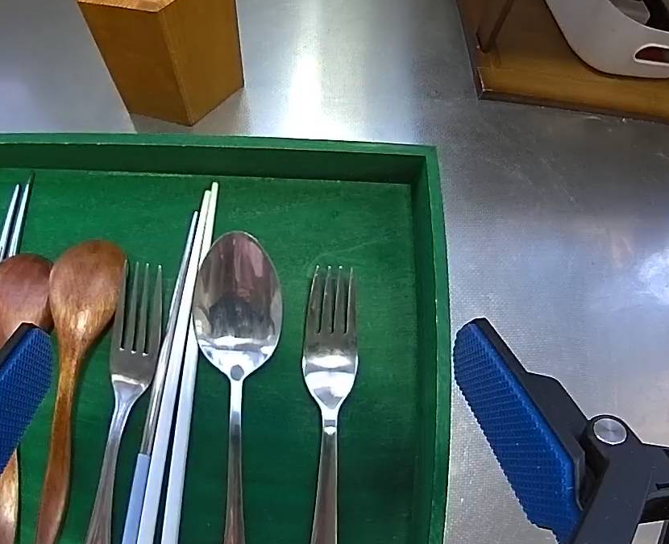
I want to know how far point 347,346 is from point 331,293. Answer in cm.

approximately 3 centimeters

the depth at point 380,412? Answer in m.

approximately 0.24 meters

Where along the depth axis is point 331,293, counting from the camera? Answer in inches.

approximately 10 inches

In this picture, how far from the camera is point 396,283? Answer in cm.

approximately 26 centimeters

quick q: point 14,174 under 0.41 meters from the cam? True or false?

true

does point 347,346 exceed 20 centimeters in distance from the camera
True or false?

true

